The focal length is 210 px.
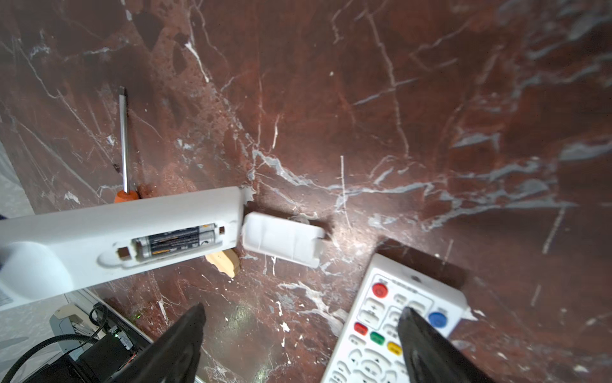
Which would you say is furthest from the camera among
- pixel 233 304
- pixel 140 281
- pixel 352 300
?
pixel 140 281

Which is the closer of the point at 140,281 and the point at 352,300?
the point at 352,300

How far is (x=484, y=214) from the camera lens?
4.07 inches

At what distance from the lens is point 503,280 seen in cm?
10.9

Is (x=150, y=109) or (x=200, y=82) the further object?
(x=150, y=109)

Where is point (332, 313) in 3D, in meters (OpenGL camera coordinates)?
(0.027, -0.088, -0.169)

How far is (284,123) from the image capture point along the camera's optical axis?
0.13m

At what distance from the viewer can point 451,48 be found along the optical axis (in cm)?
8.9

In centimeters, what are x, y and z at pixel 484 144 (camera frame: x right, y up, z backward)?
(8.2, 2.0, -9.5)

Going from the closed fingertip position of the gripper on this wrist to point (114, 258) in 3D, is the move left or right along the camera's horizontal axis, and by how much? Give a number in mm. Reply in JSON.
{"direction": "left", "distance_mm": 103}

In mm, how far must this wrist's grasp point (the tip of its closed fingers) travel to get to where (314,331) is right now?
110

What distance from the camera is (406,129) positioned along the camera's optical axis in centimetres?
10.6

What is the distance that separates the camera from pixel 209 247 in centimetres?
15.2

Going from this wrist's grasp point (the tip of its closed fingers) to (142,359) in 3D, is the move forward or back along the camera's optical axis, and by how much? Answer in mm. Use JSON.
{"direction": "back", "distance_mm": 29}

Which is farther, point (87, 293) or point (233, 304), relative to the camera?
point (87, 293)

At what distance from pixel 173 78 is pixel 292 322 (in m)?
0.21

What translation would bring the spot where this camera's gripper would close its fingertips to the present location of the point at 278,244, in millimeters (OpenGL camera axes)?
(-13, 17, -54)

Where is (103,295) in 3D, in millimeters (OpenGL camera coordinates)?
(-388, -190, -430)

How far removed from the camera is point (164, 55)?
0.512 ft

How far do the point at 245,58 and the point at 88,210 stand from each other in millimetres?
118

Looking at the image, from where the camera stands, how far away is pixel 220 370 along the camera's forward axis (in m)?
0.30

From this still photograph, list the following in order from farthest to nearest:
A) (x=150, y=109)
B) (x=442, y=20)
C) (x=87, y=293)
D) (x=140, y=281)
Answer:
(x=87, y=293), (x=140, y=281), (x=150, y=109), (x=442, y=20)

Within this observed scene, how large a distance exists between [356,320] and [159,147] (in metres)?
0.21

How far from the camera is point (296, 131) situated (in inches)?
5.17

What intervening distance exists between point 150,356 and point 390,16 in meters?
0.15

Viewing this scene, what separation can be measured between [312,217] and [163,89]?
0.485 ft

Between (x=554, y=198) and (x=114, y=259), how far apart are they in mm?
217
